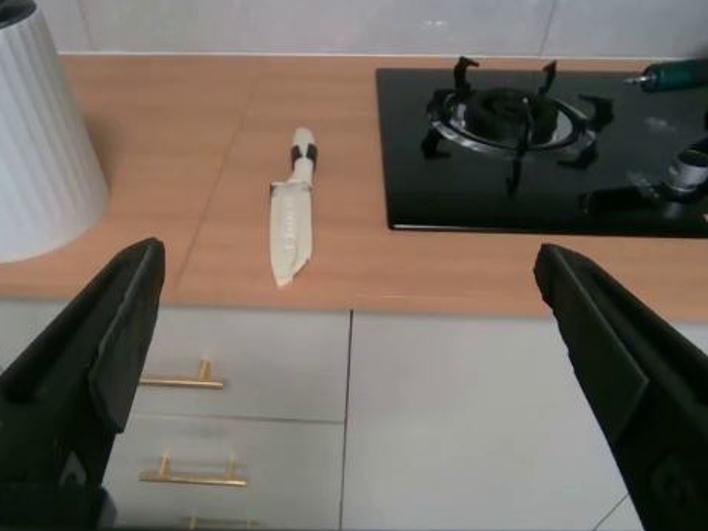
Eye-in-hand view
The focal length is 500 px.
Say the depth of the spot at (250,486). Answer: 756 millimeters.
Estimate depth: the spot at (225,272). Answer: 451 millimeters.
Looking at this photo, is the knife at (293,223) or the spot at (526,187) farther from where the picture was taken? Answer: The spot at (526,187).
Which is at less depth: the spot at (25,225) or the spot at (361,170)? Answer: The spot at (25,225).
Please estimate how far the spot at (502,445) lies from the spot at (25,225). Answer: 611 millimeters.
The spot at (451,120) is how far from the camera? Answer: 675 millimeters.
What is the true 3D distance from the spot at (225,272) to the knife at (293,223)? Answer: 84 millimeters.
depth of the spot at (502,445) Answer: 666 millimeters.
